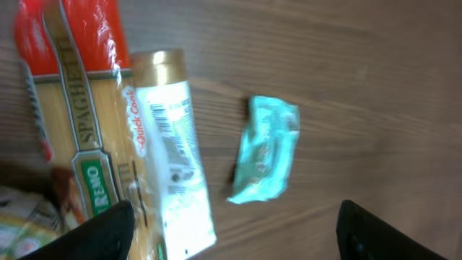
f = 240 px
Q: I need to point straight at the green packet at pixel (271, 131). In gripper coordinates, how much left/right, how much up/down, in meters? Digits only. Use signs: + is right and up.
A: +0.045, -0.044
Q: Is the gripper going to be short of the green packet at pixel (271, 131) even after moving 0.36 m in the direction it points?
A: No.
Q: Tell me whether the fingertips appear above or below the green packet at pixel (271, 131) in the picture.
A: Below.
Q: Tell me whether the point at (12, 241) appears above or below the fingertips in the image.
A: Below.
